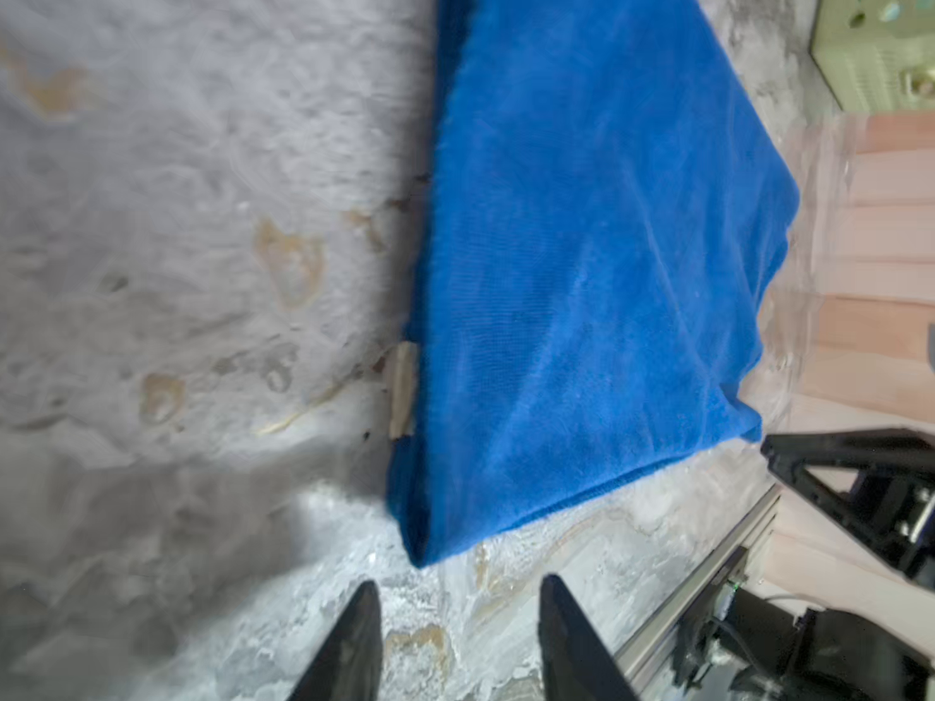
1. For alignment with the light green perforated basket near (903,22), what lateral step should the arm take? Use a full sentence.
The horizontal offset in the image from the tool tip to the light green perforated basket near (903,22) is 27.7 centimetres to the right.
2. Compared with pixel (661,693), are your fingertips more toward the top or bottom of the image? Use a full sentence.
The fingertips are nearer the top of the image than pixel (661,693).
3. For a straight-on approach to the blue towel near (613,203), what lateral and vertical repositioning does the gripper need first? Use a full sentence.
The sideways and vertical offset from the gripper's axis to the blue towel near (613,203) is 5.2 centimetres to the right and 6.8 centimetres up.
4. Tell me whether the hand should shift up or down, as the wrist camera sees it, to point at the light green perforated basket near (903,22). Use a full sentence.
In image space, the end effector points at the light green perforated basket near (903,22) after moving up.
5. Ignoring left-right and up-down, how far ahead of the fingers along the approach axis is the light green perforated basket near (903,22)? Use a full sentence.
The approach-axis offset between the TCP and the light green perforated basket near (903,22) is 25.6 centimetres.
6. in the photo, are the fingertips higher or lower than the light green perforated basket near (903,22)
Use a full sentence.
In the photo, the fingertips appear lower than the light green perforated basket near (903,22).
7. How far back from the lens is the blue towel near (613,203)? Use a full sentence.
The scene depth at the blue towel near (613,203) is 13.9 centimetres.
